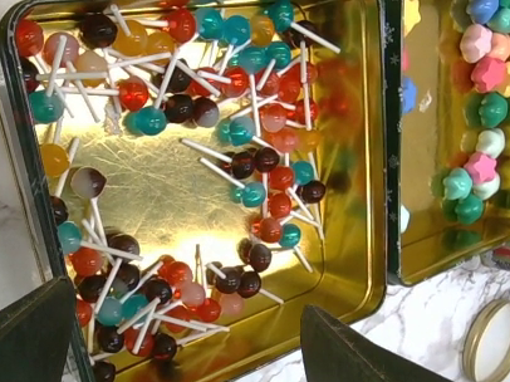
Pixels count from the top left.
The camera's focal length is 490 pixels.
aligned with the square gold tin at [162, 197] within 22 mm? Write 1 for yes and 0 for no.
Answer:
0
After going 210 mm forward, am I still short of the square gold tin at [162, 197]? Write 1 for yes and 0 for no.
Answer:
0
